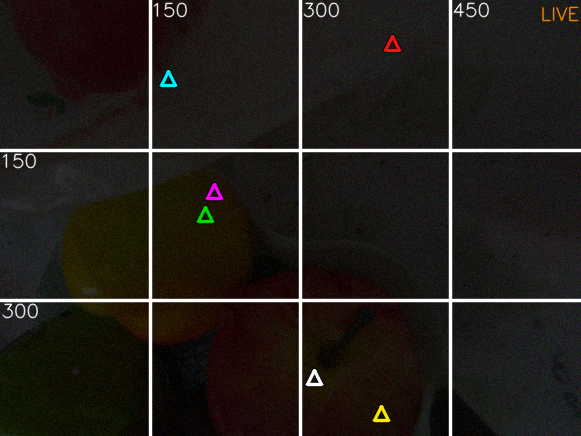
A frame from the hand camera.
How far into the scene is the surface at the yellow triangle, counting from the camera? Depth: 7.9 cm.
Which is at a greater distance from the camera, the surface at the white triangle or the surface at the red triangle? Probably the surface at the red triangle.
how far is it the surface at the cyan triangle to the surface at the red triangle 11.9 cm
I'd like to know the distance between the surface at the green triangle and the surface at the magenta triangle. roughly 0.7 cm
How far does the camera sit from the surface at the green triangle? About 9.2 cm.
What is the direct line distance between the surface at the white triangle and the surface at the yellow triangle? Approximately 1.8 cm.
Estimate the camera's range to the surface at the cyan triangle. About 18.4 cm.
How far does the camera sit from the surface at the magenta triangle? Roughly 9.6 cm from the viewpoint.
